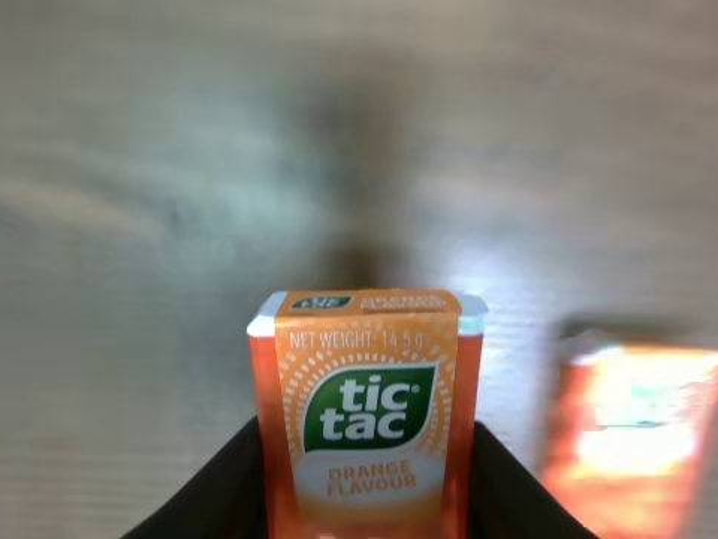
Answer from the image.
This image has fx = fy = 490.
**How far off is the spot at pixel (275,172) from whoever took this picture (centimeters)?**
12.9 centimeters

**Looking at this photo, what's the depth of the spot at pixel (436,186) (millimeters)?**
130 millimeters

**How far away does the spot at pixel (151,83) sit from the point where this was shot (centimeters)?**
12.3 centimeters

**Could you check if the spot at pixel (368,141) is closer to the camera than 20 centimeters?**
Yes

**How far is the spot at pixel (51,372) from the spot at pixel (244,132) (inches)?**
3.5 inches

